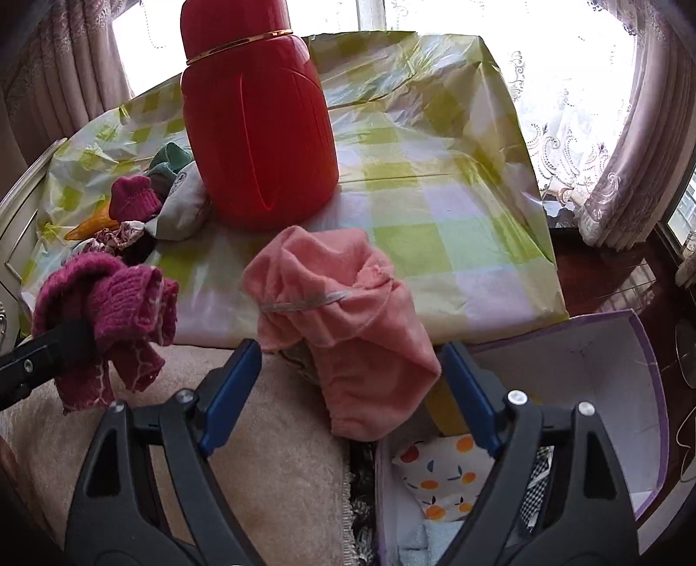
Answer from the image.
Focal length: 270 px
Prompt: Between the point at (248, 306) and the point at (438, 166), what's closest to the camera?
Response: the point at (248, 306)

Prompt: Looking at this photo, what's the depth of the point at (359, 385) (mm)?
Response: approx. 137 mm

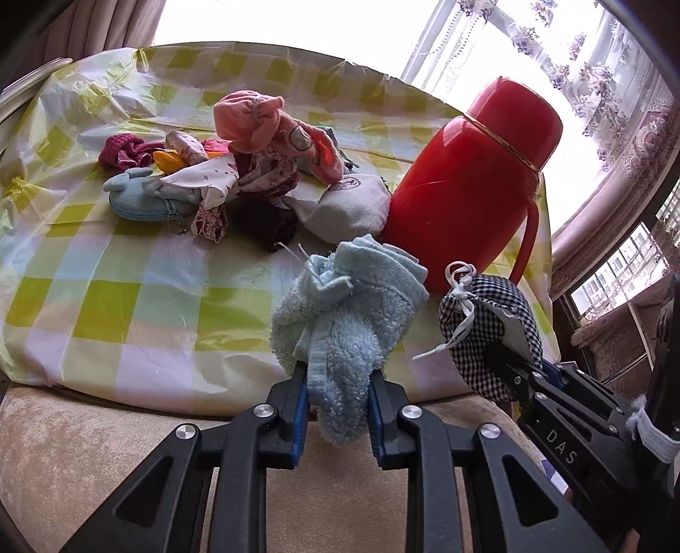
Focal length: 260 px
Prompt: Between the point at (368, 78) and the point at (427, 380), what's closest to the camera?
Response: the point at (427, 380)

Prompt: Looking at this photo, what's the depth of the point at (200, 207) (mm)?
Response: approx. 202 mm

